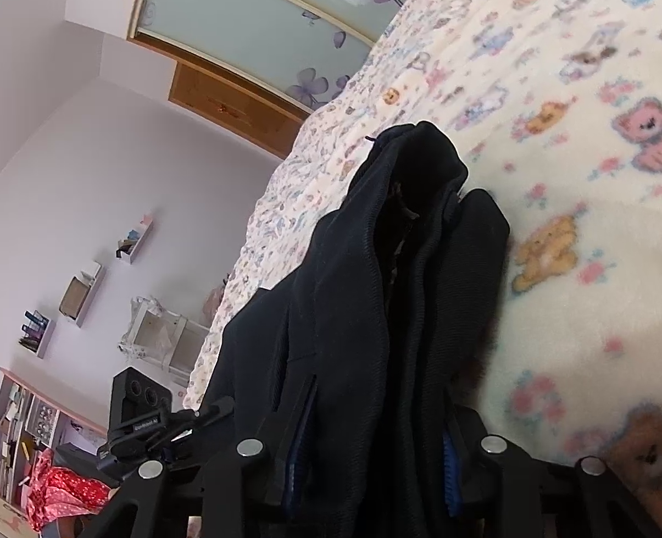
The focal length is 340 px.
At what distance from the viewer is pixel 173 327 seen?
207.9cm

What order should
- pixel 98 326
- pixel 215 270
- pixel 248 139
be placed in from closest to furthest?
pixel 98 326 → pixel 215 270 → pixel 248 139

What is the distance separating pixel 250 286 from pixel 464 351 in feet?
2.420

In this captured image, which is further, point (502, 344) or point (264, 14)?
point (264, 14)

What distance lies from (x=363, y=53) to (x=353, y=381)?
7.366 ft

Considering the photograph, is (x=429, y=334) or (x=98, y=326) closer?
(x=429, y=334)

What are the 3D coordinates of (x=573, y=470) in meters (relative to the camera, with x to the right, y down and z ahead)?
(0.059, 0.049, 0.057)

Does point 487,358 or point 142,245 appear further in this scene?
point 142,245

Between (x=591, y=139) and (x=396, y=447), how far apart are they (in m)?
0.136

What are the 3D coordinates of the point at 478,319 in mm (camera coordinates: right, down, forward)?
(52, 18, 112)

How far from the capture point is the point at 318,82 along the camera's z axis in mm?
2103

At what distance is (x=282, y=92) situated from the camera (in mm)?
2225

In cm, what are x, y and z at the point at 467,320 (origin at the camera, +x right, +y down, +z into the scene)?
(4.8, 1.8, 11.2)

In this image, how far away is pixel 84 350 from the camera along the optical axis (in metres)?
1.989

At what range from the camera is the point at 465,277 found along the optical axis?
0.118 m

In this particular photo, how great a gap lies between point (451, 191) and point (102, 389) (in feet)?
8.825

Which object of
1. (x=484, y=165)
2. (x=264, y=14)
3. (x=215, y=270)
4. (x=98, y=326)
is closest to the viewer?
(x=484, y=165)

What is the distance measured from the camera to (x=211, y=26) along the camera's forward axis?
181.8 cm

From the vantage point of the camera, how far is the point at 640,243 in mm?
68

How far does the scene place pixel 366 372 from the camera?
103 millimetres

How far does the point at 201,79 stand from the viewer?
266.8 cm

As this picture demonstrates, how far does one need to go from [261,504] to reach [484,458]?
5.6cm

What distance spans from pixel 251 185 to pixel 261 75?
46.27 inches
